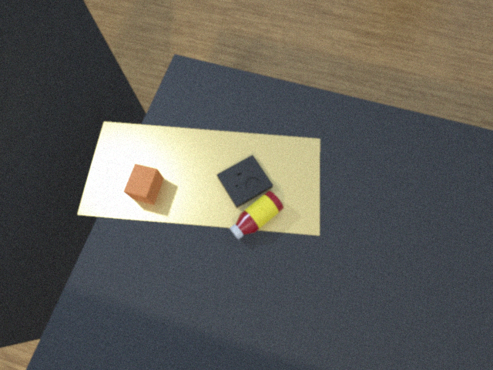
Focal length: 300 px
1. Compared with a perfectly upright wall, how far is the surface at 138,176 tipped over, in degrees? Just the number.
90
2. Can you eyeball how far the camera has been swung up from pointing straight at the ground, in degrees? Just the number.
20
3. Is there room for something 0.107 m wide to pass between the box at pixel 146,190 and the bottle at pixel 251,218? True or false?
true
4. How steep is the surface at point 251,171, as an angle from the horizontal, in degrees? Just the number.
0
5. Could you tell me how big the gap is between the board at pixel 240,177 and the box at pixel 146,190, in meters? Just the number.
0.122
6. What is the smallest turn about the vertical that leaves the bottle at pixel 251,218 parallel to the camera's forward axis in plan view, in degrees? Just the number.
50
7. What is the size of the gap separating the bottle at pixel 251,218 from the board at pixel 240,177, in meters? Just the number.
0.010
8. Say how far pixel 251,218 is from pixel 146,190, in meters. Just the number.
0.224
